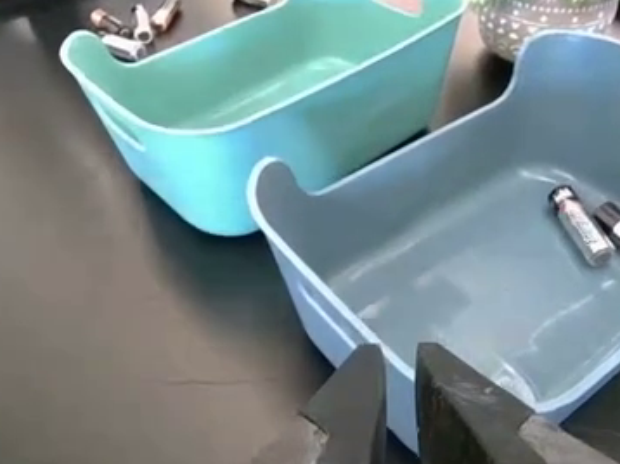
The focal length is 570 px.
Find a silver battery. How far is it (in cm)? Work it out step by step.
Pixel: (582, 229)
Edges: (554, 188), (606, 262)
Span in pixels = √((606 − 554)² + (262 − 188)²) = 90 px
True span ≈ 4.8 cm
Depth = focal length × true span ÷ span in pixels = 570 × 4.8 ÷ 90 = 30.4 cm
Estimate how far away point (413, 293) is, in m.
0.27
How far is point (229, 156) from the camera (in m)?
0.25
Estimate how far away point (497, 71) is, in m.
0.41
